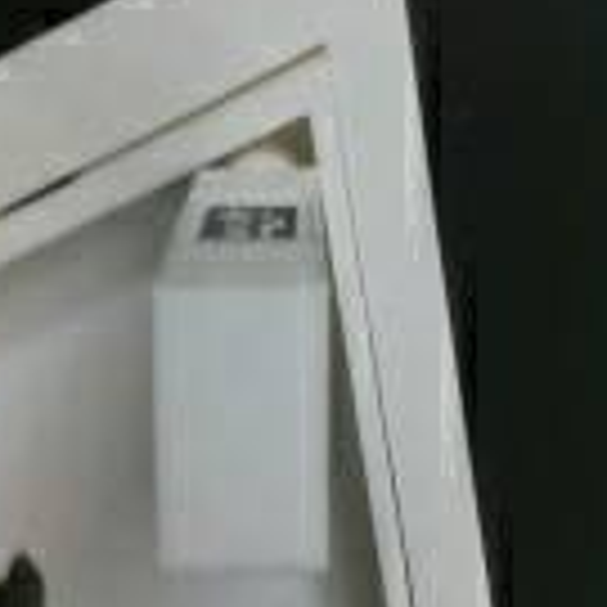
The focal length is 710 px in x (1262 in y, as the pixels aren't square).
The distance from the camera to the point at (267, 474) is 12.3 centimetres.
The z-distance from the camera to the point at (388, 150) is 17.6 centimetres.
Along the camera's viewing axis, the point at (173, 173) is 17.9 centimetres out.
